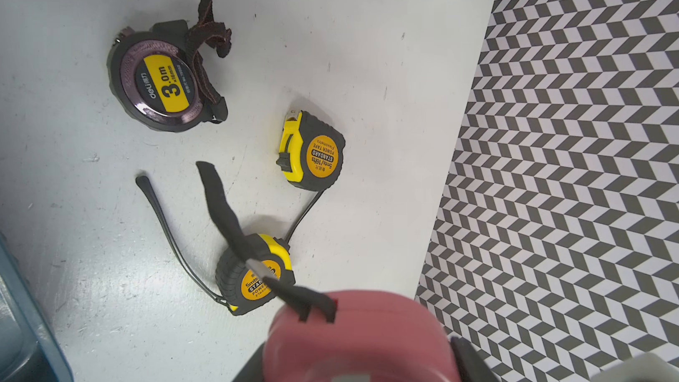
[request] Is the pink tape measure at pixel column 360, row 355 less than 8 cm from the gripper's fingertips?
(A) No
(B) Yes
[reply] (B)
